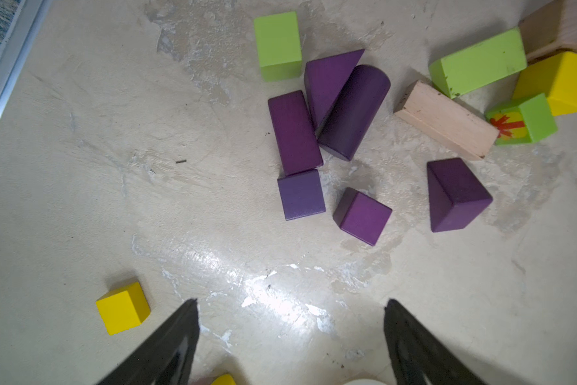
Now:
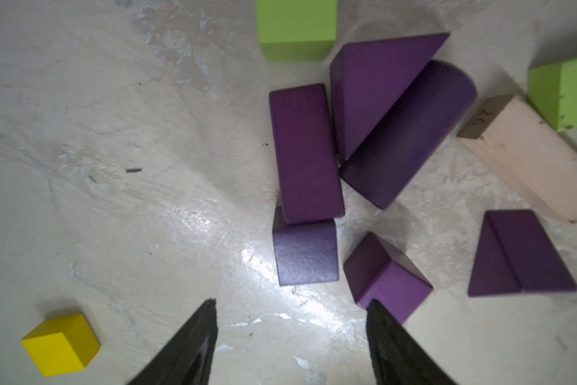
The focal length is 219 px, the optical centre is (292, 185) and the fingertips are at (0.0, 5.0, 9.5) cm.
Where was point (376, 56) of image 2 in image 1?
[326, 66]
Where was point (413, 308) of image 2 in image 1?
[382, 226]
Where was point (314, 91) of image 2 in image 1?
[296, 95]
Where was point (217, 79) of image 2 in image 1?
[235, 96]
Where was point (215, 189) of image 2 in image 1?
[236, 168]
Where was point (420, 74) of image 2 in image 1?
[352, 72]
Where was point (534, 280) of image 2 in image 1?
[461, 197]
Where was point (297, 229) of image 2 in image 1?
[292, 176]
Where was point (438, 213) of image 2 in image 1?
[393, 168]
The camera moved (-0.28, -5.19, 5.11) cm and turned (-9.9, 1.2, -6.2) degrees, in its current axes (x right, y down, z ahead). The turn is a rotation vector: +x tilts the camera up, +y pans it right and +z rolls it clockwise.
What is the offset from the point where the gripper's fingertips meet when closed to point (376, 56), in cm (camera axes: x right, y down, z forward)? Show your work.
Same point in image 1: (326, 66)
Lens distortion: small, but non-square pixels can throw off triangulation
Depth by eye ≈ 8.3 cm
Right of the camera ≈ 3.2 cm
Down from the camera ≈ -4.6 cm
From the fingertips = (right, down, depth) - fingertips = (3.2, -4.6, 8.3) - (0.0, 5.0, 9.5) = (3.2, -9.6, -1.2) cm
If I closed now, would that point be between the fingertips? no
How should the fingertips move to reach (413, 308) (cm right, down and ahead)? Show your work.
Same point in image 1: (382, 226)
Lens distortion: small
With the camera's turn undone = (382, 226) rotated by (9.9, -1.2, 6.2) degrees = (372, 197)
Parallax in y = 197 - 308 = -111 px
Pixels from centre = 197 - 185 = 12 px
Depth = (focal length · move down - pixels from centre · move ahead) / parallax = (219 · (-5.19) - 12 · 5.11) / (-111) = (-1136.61 - 61.32) / (-111) = -1197.93 / (-111) = 10.8 cm
Right of the camera ≈ 6.0 cm
Down from the camera ≈ 5.7 cm
From the fingertips = (right, down, depth) - fingertips = (6.0, 5.7, 10.8) - (0.0, 5.0, 9.5) = (6.0, 0.7, 1.3) cm
If I closed now, would that point be between the fingertips? no
